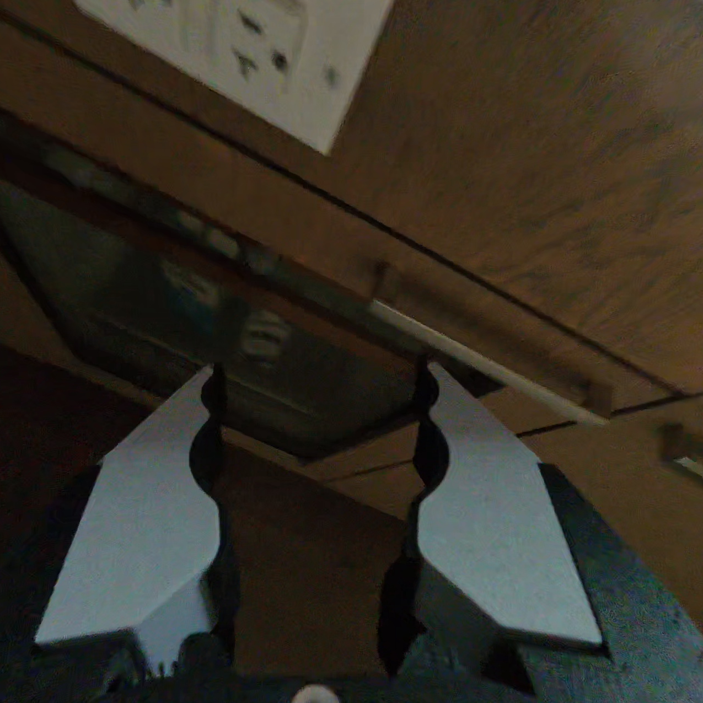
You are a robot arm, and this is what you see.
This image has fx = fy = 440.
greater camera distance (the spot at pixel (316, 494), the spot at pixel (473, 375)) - the spot at pixel (316, 494)
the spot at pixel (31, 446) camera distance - 34 inches
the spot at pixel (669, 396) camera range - 11 inches
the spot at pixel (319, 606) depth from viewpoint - 37 inches
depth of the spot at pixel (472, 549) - 3 inches
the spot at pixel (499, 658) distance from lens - 2 inches
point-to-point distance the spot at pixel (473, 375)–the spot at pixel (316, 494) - 30 inches
